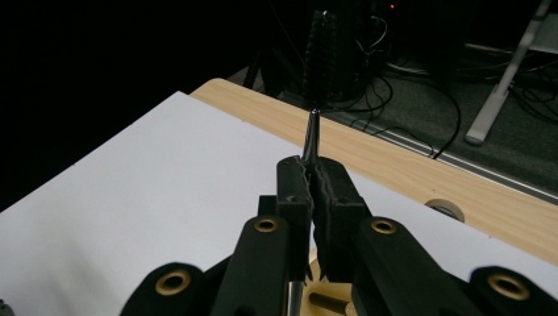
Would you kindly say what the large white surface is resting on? A light wooden tabletop
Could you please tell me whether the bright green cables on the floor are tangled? The cables on the floor are actually black rather than bright green, and they lie in loose loops.
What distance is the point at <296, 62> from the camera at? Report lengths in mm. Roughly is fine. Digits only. 1467
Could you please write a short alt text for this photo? A black robotic gripper holds a slim metal-shafted brush with dark bristles above a table.
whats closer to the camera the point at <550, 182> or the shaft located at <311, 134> shaft located at <311, 134>
